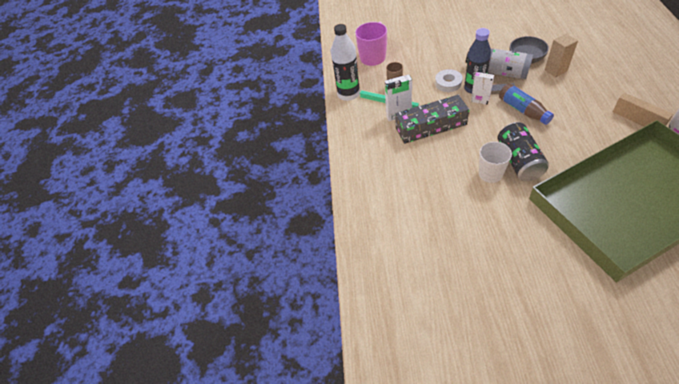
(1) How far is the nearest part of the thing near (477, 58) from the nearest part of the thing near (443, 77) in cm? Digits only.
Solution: 0.7
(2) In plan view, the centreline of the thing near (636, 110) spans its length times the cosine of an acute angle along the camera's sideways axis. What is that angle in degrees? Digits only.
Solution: 49
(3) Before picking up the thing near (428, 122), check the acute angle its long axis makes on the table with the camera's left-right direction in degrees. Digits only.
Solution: 16
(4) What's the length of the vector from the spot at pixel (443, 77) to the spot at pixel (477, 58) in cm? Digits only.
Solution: 12.9
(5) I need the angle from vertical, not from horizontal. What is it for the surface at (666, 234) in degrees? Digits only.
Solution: 90
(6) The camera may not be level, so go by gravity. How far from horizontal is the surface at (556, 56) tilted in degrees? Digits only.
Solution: 90
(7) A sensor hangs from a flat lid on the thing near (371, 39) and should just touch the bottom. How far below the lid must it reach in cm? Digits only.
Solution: 8.1
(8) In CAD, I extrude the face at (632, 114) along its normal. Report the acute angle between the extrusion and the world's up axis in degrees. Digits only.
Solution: 90
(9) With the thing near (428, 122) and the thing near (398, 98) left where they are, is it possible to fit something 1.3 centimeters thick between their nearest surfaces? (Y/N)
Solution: Y
